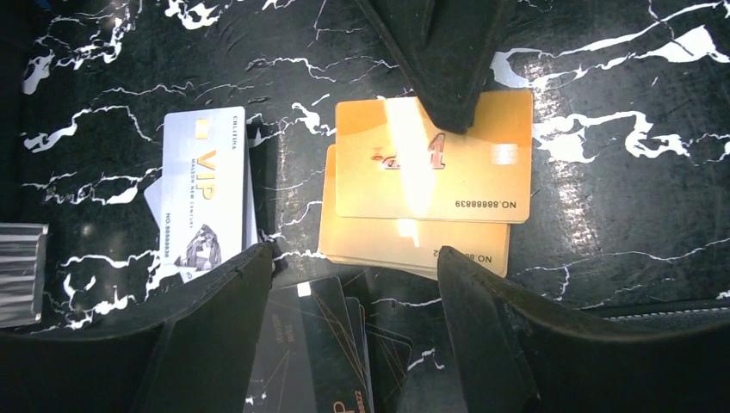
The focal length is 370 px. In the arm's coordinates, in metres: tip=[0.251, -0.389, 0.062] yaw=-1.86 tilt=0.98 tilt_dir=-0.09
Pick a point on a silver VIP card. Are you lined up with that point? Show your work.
Silver VIP card: at (204, 144)
Going straight down, the gripper lands at: (369, 251)
Error right in the picture ≈ -0.093 m
Error up in the picture ≈ 0.058 m
Picture right, in the arm's axes = (cos(yaw), sin(yaw)) = (cos(-1.86), sin(-1.86)) = (-0.285, -0.958)
Picture up, in the arm's axes = (-sin(yaw), cos(yaw)) = (0.958, -0.285)
Move = error right × picture right + error up × picture up = -0.093 × (-0.285, -0.958) + 0.058 × (0.958, -0.285) = (0.082, 0.073) m
New position = tip + move = (0.251, -0.389) + (0.082, 0.073) = (0.333, -0.316) m
Length of the move = √(0.082² + 0.073²) = 0.110 m
Lined up (within 0.02 m)? 0.110 ≥ 0.02, so no
